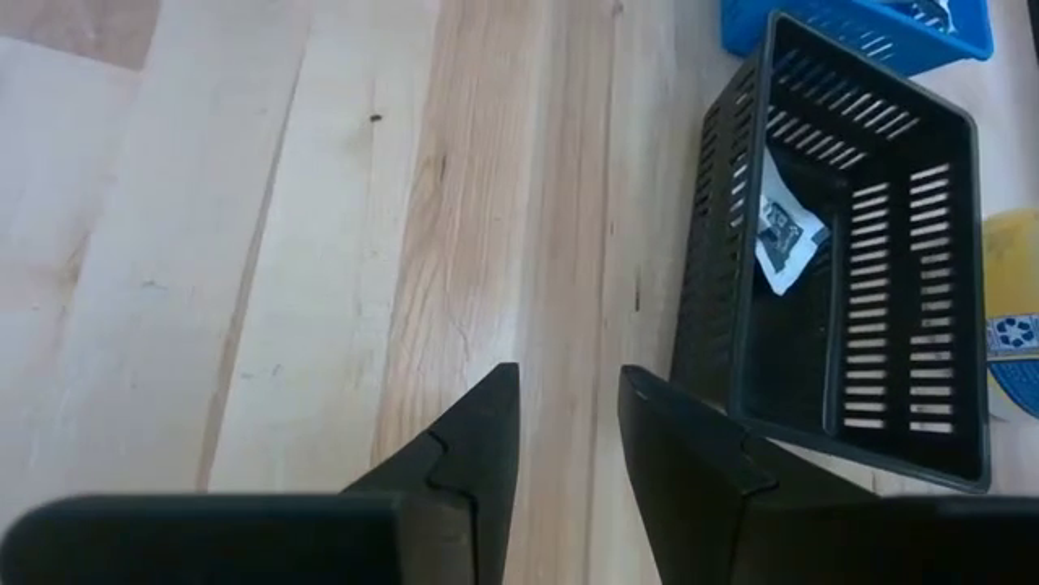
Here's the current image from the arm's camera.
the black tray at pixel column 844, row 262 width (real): 11.0 cm
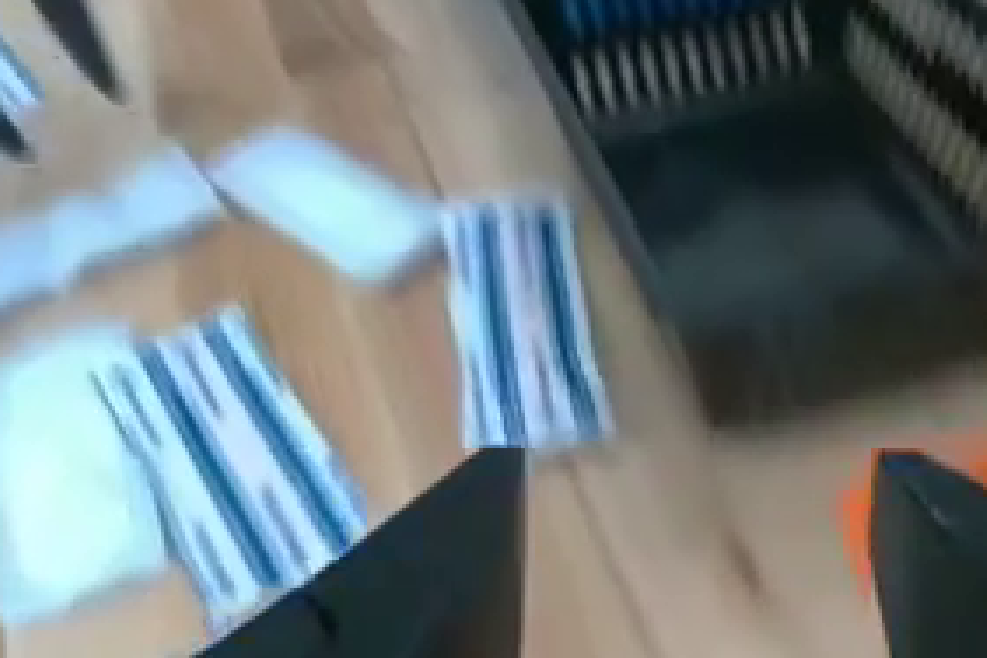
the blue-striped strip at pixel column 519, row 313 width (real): 3.2 cm
